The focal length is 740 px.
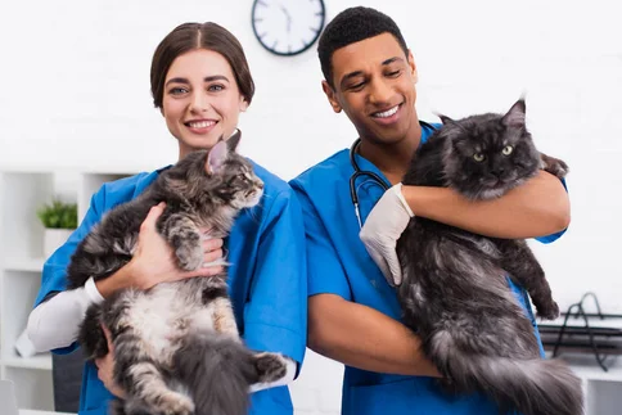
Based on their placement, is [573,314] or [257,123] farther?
[257,123]

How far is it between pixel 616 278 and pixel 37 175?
116 inches

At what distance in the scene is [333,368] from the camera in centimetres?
363

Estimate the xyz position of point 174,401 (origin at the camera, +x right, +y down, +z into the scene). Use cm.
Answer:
(-23, 33, 125)

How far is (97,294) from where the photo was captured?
1.44 m

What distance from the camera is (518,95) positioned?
10.5 ft

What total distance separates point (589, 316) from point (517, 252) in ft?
5.76

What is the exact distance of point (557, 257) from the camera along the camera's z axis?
10.5 feet

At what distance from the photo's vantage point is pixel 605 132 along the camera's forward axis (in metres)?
3.09

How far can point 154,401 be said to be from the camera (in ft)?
4.15

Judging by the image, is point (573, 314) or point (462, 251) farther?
point (573, 314)

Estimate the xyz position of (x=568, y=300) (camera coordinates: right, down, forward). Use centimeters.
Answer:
(113, 41, 319)

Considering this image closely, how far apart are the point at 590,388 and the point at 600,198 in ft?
2.67

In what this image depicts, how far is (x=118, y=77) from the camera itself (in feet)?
13.2

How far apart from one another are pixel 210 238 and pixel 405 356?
0.46 meters

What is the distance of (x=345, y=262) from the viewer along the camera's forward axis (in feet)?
5.22

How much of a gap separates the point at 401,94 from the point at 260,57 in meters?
2.27

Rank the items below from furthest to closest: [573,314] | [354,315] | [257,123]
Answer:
[257,123] > [573,314] > [354,315]

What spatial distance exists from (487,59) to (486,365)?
2.20 meters

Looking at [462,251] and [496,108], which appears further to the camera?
[496,108]

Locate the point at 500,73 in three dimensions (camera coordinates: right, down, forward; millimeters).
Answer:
(847, -597, 3262)

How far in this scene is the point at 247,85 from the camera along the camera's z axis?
1.72m

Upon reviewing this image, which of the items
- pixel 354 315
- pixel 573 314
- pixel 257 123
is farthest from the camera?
pixel 257 123
